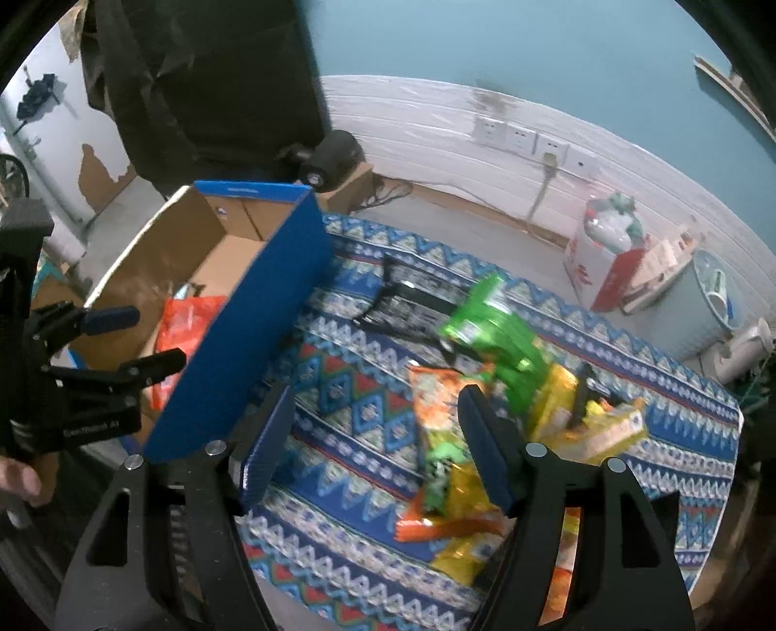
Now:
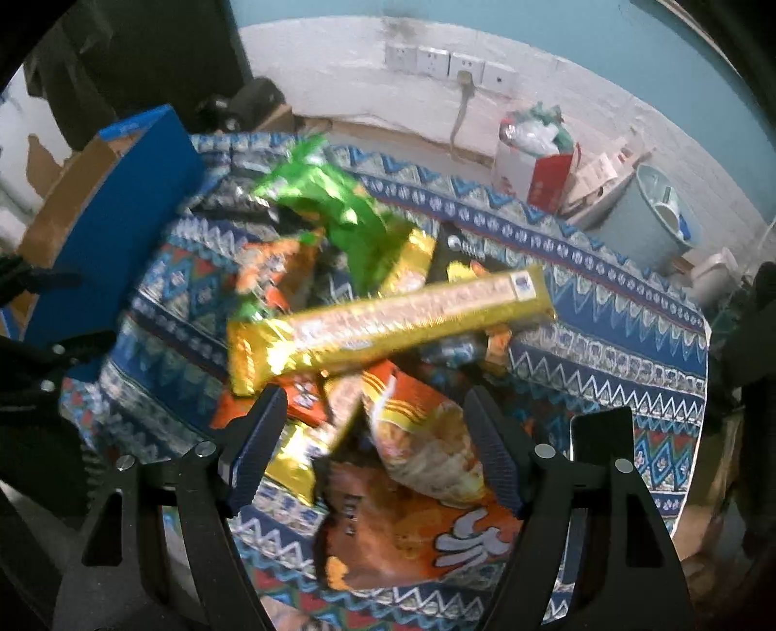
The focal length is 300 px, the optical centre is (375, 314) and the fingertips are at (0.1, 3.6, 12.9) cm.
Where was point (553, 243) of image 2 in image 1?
[647, 370]
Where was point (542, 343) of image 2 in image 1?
[630, 450]
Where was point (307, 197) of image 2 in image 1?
[497, 346]
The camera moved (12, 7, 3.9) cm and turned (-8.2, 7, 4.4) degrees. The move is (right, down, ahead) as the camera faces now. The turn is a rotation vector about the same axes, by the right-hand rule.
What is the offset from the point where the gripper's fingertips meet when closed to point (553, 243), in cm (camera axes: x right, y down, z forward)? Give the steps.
Match in image 1: (647, 370)
Lens distortion: too large to triangulate
Estimated depth ≈ 23.6 cm
Right of the camera ≈ 16.4 cm
Down from the camera ≈ -6.5 cm
From the fingertips = (right, down, depth) - fingertips = (16.4, -6.5, 23.6) - (0.1, 3.6, 12.9) = (16.3, -10.1, 10.7) cm
Would the fingertips close on that exact spot? no
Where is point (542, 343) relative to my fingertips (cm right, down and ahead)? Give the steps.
Match in image 1: (630, 450)
Lens distortion: too large to triangulate
Estimated depth ≈ 22.7 cm
Right of the camera ≈ 14.3 cm
Down from the camera ≈ 2.5 cm
From the fingertips = (right, down, depth) - fingertips = (14.3, 2.5, 22.7) - (0.1, 3.6, 12.9) = (14.2, -1.1, 9.8) cm
Would the fingertips close on that exact spot? no
